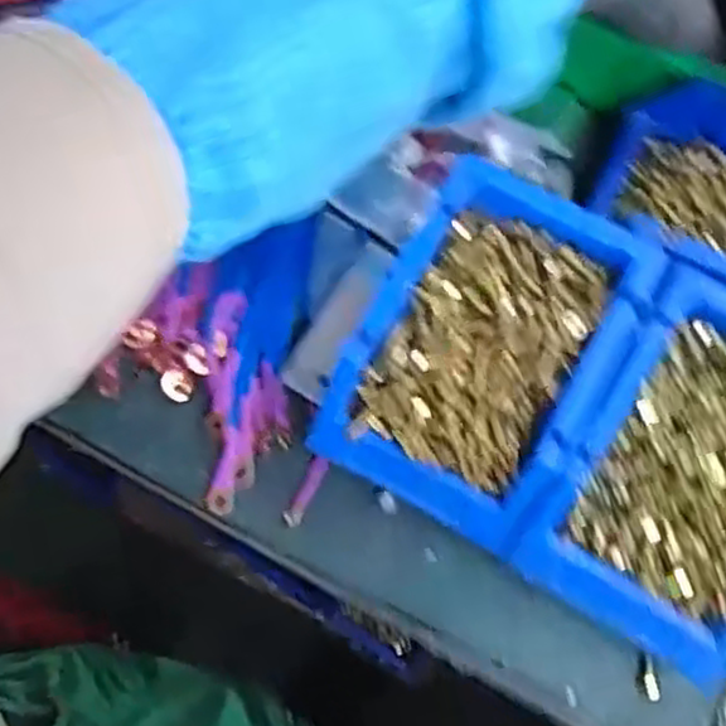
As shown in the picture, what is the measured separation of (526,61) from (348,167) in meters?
0.099

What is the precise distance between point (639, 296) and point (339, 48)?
188 millimetres

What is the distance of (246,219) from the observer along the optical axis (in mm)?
293

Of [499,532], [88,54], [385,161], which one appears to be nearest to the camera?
[88,54]

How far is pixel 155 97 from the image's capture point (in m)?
0.266

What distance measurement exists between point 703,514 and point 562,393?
0.081 metres

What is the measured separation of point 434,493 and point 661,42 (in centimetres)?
24.4

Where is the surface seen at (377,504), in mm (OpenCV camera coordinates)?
(7, 70, 445)

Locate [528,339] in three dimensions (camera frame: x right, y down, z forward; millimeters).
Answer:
(77, -11, 418)

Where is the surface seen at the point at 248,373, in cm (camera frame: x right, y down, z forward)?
(-5.7, 0.5, 45.3)

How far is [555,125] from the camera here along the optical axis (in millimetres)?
499

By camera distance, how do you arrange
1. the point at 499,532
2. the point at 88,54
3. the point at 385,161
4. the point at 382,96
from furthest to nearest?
the point at 385,161, the point at 499,532, the point at 382,96, the point at 88,54

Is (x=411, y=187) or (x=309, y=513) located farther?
(x=411, y=187)

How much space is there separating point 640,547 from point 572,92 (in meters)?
0.256

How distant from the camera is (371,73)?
1.040ft

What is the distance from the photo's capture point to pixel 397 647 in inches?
30.04

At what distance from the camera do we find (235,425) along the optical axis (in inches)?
17.66

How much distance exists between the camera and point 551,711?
42.1 cm

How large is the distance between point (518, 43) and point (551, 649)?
10.80 inches

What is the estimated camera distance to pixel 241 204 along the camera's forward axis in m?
0.288

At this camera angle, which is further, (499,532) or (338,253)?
(338,253)

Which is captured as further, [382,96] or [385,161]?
[385,161]

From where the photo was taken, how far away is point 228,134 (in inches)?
10.76
